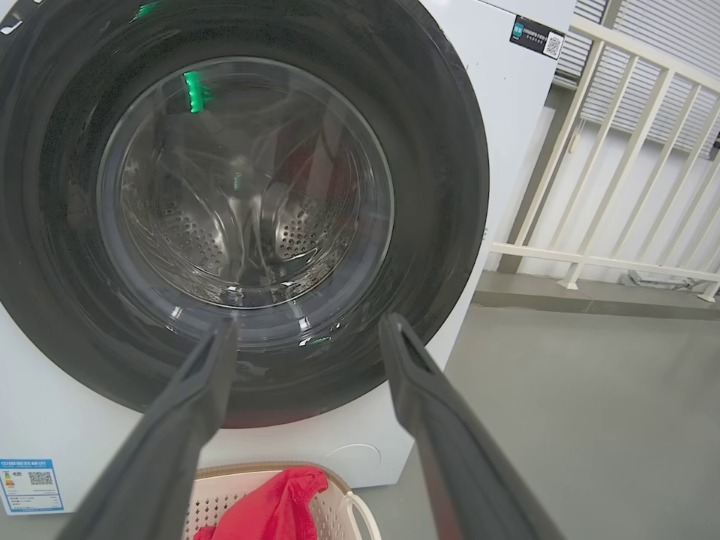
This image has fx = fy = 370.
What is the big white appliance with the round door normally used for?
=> Washing clothes
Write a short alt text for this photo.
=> Gripper facing a closed front-loading washing machine
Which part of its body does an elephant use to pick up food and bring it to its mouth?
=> An elephant uses its trunk to pick up food and bring it to its mouth.
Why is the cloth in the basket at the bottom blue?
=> The cloth in the basket isn't blue; it's red.
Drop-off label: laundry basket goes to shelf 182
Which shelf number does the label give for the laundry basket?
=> Shelf 182
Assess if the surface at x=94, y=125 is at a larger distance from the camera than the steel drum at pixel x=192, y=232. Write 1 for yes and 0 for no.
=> 0
